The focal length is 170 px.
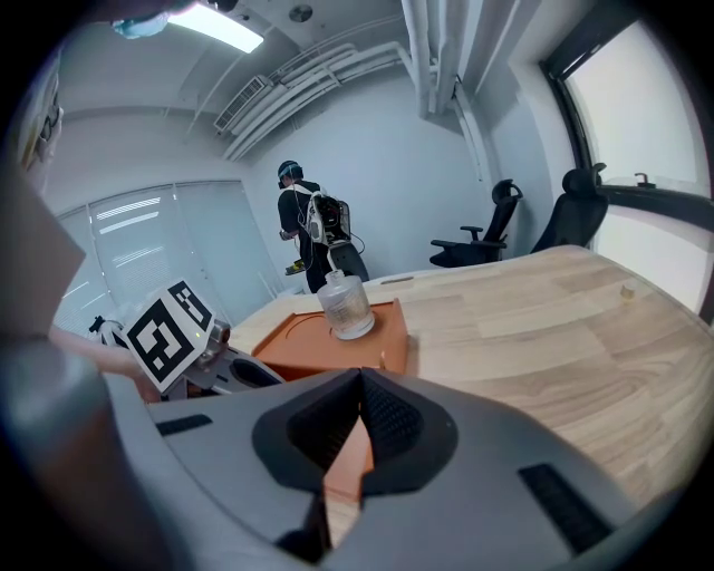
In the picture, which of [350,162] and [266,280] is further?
[266,280]

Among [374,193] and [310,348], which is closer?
[310,348]

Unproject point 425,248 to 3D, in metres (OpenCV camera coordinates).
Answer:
(0.813, -0.443, 1.961)

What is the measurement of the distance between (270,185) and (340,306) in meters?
2.88

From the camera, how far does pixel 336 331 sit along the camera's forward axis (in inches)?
9.49

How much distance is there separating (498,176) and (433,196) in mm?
715

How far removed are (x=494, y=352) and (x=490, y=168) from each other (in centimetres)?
167.8

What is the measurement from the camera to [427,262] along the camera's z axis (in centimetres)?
202.6

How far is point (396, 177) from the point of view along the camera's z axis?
173.3cm

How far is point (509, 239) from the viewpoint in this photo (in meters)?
1.20

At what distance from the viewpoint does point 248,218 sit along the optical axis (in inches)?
87.63

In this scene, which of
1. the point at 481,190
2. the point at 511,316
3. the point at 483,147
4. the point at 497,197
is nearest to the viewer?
the point at 511,316

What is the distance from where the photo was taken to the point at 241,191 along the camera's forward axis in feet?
6.90

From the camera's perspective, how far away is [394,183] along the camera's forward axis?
1.77 meters

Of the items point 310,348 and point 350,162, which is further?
point 350,162

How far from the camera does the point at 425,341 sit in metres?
0.27

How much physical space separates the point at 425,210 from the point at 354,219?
889 millimetres

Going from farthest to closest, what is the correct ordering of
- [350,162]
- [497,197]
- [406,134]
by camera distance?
[350,162], [406,134], [497,197]

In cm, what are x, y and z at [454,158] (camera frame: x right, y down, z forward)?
(104.0, -136.8, 144.2)

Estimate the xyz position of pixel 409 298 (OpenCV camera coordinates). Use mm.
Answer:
(133, 37, 431)

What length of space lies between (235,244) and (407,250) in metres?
2.35

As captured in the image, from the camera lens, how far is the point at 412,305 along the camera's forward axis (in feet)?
1.30

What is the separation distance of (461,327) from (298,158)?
268.8 centimetres
